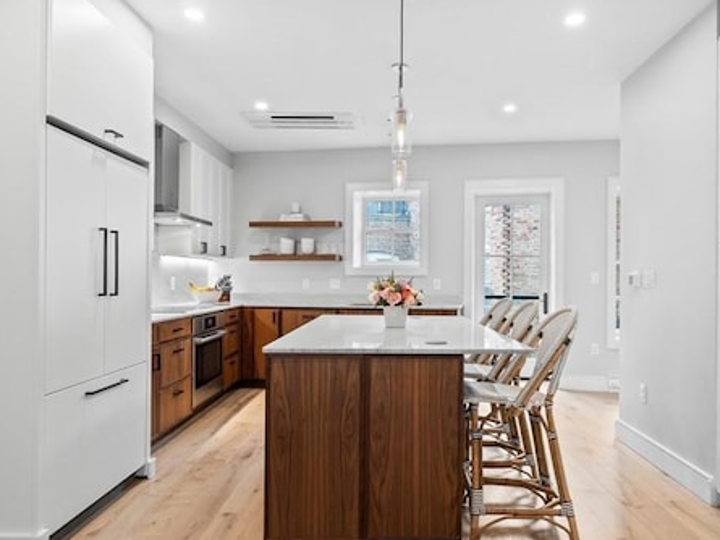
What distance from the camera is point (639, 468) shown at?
3.43 meters

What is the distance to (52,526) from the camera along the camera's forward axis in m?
2.46

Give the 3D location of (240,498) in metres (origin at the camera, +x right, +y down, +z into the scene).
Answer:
(-0.60, 1.16, 3.04)

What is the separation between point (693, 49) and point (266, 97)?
9.94 ft

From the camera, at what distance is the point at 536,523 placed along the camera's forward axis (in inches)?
104

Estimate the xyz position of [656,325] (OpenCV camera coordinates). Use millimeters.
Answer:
(1819, 342, 3531)

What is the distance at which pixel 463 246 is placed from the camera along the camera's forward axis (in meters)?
6.29

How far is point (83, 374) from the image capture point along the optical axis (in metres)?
2.71

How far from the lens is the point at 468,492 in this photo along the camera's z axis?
8.83 feet

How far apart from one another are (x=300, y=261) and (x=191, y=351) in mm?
2093

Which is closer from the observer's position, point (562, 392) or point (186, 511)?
point (186, 511)

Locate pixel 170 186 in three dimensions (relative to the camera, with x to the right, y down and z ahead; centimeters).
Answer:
(-157, -69, 514)

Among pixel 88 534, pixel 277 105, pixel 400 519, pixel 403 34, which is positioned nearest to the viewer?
pixel 400 519

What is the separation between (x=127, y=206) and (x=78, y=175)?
44 cm

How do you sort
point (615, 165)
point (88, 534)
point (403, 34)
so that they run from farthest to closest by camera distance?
point (615, 165)
point (403, 34)
point (88, 534)

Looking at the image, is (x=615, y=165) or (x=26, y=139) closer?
(x=26, y=139)

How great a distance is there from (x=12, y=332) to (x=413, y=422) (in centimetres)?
157

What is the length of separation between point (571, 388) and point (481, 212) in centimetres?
206

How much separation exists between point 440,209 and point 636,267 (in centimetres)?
274

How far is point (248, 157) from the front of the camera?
264 inches

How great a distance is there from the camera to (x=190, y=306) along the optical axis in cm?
557

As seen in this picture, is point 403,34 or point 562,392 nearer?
point 403,34

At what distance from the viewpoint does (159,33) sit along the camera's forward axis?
143 inches
